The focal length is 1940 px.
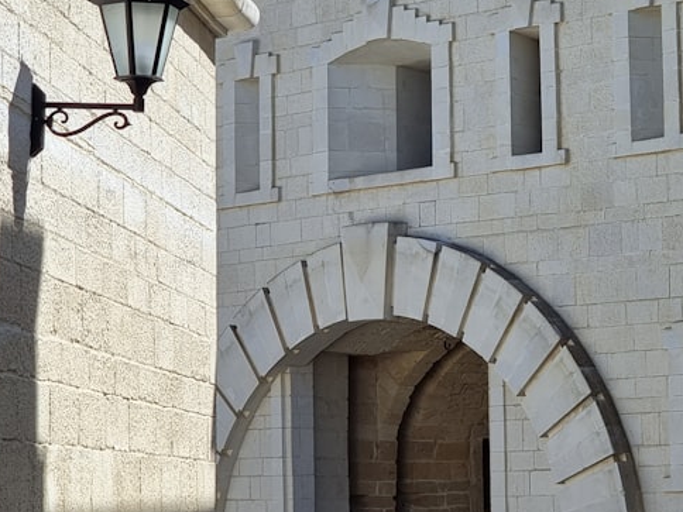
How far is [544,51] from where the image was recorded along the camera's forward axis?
757 inches

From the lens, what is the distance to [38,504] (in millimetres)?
8193

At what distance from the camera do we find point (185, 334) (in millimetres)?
10702

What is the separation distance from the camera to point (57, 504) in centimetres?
843

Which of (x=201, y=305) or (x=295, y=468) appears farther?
(x=295, y=468)

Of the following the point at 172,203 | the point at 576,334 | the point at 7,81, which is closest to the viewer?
the point at 7,81

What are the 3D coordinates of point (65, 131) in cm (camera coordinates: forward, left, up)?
(870, 122, 55)

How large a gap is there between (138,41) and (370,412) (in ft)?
46.9

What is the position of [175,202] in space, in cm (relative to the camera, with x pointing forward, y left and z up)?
(1055, 89, 29)

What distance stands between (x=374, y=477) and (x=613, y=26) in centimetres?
639

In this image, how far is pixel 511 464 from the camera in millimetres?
19455

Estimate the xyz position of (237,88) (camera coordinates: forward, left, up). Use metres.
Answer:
(21.89, 1.16, 1.88)

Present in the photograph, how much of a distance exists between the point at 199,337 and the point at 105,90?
2108 mm

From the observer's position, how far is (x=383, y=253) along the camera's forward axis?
20107mm

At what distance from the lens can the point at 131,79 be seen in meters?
8.44

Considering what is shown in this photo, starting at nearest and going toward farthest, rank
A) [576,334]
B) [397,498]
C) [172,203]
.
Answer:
1. [172,203]
2. [576,334]
3. [397,498]

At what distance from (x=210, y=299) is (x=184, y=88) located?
127 cm

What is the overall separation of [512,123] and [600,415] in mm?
3145

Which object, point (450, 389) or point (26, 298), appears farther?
point (450, 389)

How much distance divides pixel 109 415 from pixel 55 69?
1.70m

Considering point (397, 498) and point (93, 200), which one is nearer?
point (93, 200)

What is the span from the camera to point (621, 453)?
1827cm

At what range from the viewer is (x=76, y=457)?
8.74m
